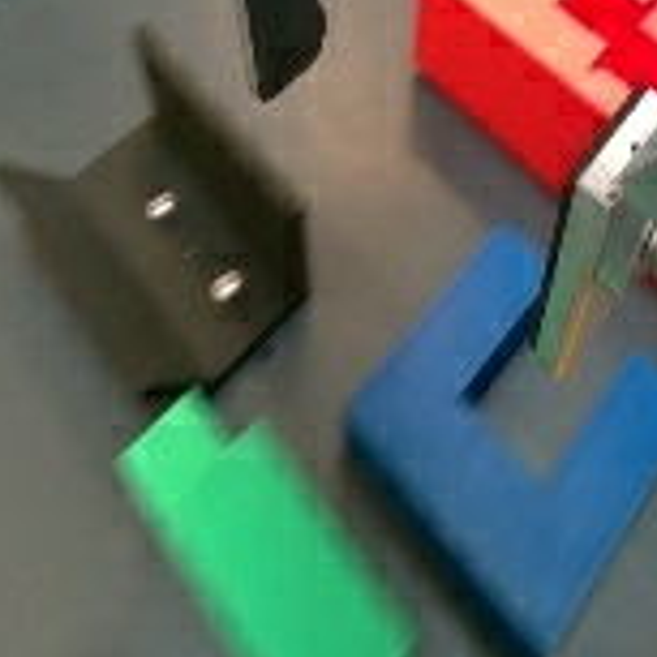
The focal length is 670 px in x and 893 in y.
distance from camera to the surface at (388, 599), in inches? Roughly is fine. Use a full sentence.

Seen from the camera, the surface at (388, 599) lies at a depth of 10 in.

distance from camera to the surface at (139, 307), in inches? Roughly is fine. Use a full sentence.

Seen from the camera, the surface at (139, 307) lies at a depth of 12 in.

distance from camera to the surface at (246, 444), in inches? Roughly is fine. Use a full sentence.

Seen from the camera, the surface at (246, 444) lies at a depth of 7 in.

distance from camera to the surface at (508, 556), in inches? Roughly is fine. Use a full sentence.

Seen from the camera, the surface at (508, 556) lies at a depth of 9 in.

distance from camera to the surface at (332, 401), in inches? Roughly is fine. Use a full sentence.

Seen from the camera, the surface at (332, 401) lies at a depth of 12 in.

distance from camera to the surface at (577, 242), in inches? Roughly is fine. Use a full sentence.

Seen from the camera, the surface at (577, 242) lies at a depth of 4 in.

